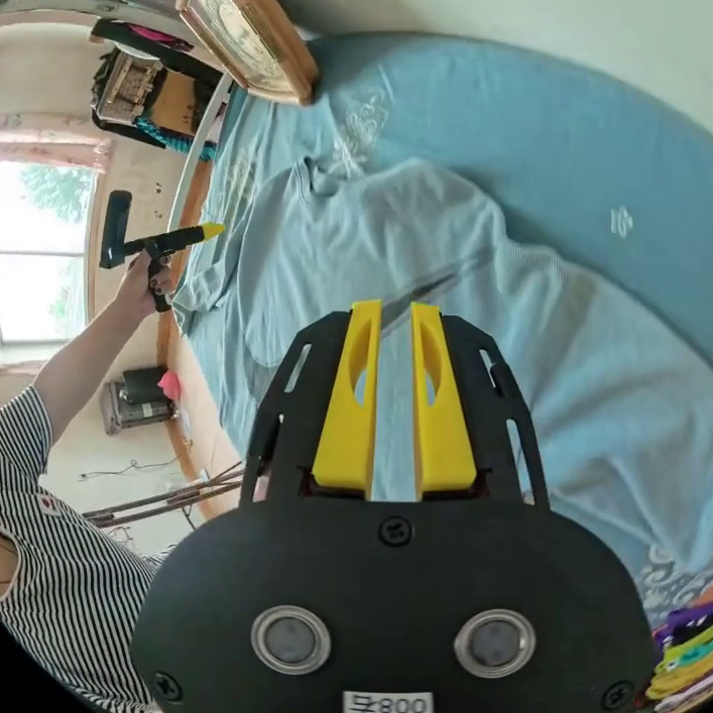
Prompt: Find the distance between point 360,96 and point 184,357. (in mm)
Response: approximately 3627 millimeters

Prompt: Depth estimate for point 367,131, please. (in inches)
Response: approximately 14 inches

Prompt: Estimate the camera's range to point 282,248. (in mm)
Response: approximately 533 millimeters

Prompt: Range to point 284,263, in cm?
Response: approximately 54 centimeters

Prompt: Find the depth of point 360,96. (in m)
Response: approximately 0.35 meters

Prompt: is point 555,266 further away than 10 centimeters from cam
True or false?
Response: true

